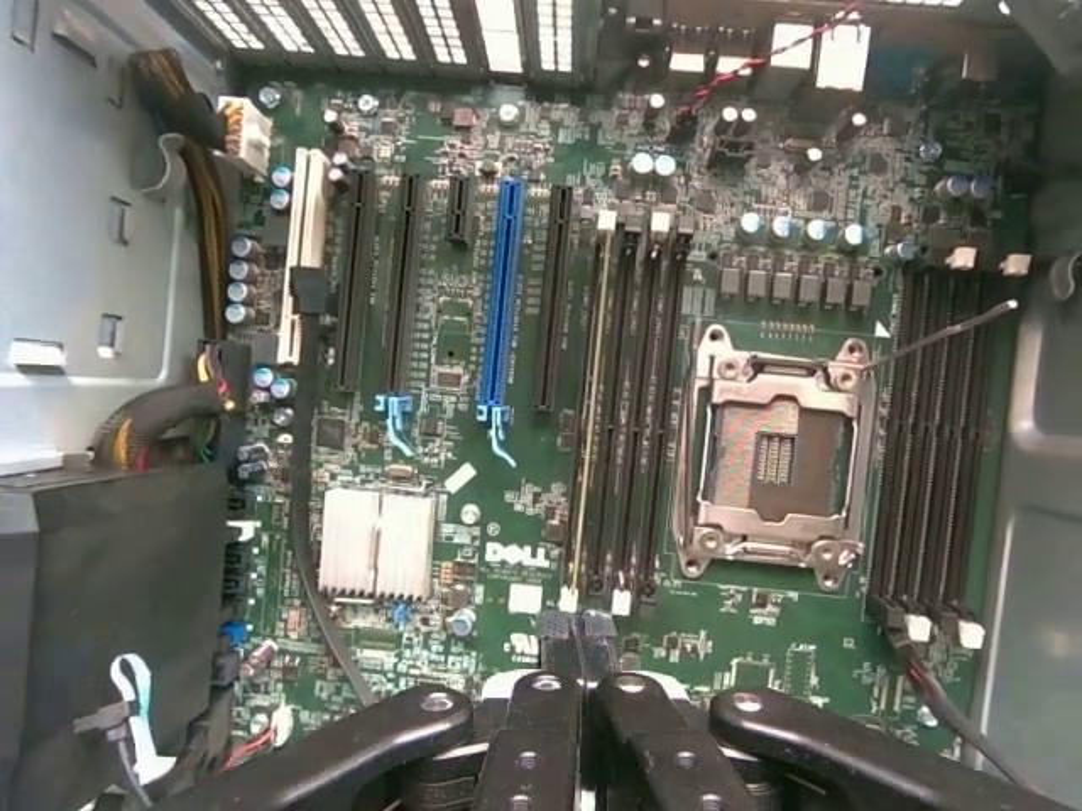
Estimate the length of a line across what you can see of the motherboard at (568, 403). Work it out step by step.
Physical span ~ 30.5 cm
Opposite edges: (252, 394), (1005, 416)
Span in the image = sqrt((1005 - 252)**2 + (416 - 394)**2) = 753 px
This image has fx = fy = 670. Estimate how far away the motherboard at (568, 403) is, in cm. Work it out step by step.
Depth = focal length * physical span / span in the image = 670 * 30.5 / 753 = 27.1 cm
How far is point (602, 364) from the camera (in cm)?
27.0
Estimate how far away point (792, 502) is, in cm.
26.8
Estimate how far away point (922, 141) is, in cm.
26.7
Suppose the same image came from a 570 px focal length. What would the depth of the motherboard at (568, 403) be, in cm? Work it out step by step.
Depth = focal length * physical span / span in the image = 570 * 30.5 / 753 = 23.1 cm
